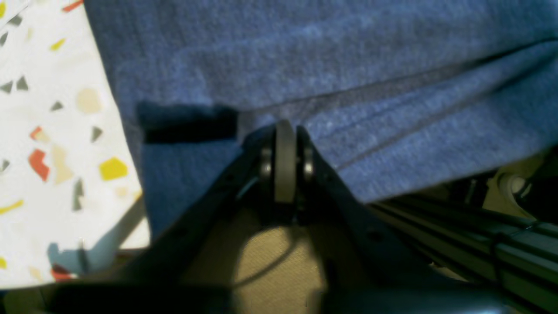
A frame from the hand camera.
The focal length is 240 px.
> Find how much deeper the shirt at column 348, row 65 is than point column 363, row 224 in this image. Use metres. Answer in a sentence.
The shirt at column 348, row 65 is more remote from the camera than point column 363, row 224 by 0.051 metres.
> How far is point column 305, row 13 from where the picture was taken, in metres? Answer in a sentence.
The camera is separated from point column 305, row 13 by 0.120 metres.
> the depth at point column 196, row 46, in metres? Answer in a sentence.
The depth of point column 196, row 46 is 0.119 metres.
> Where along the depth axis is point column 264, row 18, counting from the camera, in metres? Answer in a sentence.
The z-distance from the camera to point column 264, row 18 is 0.120 metres.
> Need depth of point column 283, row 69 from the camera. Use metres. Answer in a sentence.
The image puts point column 283, row 69 at a depth of 0.117 metres.
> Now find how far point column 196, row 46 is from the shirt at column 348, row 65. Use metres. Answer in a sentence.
In the real scene, the shirt at column 348, row 65 and point column 196, row 46 are separated by 0.077 metres, point to point.
